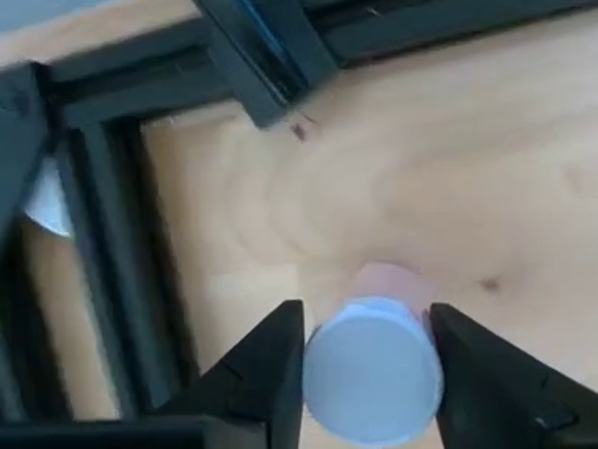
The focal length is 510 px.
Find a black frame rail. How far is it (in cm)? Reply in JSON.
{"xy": [278, 35], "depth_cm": 11.7}
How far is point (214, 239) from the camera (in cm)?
15.8
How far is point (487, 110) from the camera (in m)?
0.135
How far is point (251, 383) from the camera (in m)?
0.070
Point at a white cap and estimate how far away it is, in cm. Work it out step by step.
Location: (372, 363)
Edges: (372, 297), (372, 448)
Size in the image = 448 - 297 = 151 px
Actual size ≈ 2.7 cm
Distance from the camera = focal length * actual size / size in the image = 510 * 2.7 / 151 = 9.1 cm
